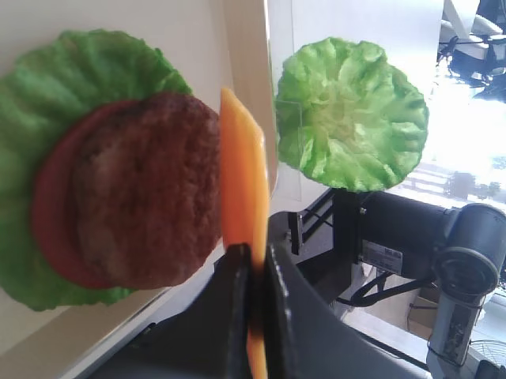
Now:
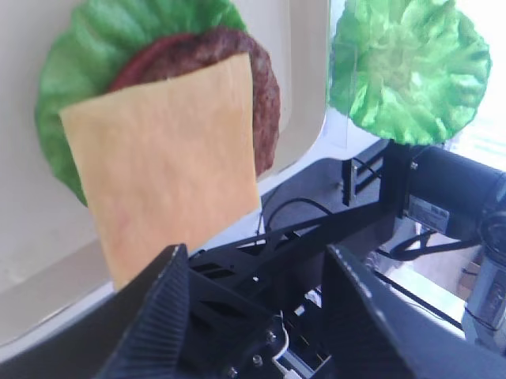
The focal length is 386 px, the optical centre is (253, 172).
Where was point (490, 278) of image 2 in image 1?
[449, 314]
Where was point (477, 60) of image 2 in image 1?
[415, 108]
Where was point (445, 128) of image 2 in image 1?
[394, 173]
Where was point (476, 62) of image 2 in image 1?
[414, 110]
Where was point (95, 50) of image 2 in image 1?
[24, 124]
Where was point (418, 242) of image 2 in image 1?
[376, 286]
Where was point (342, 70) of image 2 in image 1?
[288, 126]
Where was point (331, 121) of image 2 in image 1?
[283, 176]
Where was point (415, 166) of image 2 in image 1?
[364, 211]
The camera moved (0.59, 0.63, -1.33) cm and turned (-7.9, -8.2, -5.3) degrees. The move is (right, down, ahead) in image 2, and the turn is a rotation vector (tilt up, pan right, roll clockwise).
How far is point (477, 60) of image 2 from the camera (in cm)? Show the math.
Match in image 1: (415, 108)
Lens distortion: small
Corrected for the turn = (415, 108) rotated by (7.9, 8.2, 5.3) degrees = (500, 64)
Parallax in x = 500 - 477 = 23 px
Pixels from centre = 500 - 253 = 247 px
Depth = (focal length * move right - pixels from centre * move ahead) / parallax = (386 * 0.59 - 247 * (-1.33)) / 23 = (227.74 - (-328.51)) / 23 = 556.25 / 23 = 24.2 cm
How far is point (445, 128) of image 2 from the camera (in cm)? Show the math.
Match in image 1: (394, 173)
Lens distortion: small
Corrected for the turn = (394, 173) rotated by (7.9, 8.2, 5.3) degrees = (464, 134)
Parallax in x = 464 - 445 = 19 px
Pixels from centre = 464 - 253 = 211 px
Depth = (focal length * move right - pixels from centre * move ahead) / parallax = (386 * 0.59 - 211 * (-1.33)) / 19 = (227.74 - (-280.63)) / 19 = 508.37 / 19 = 26.8 cm
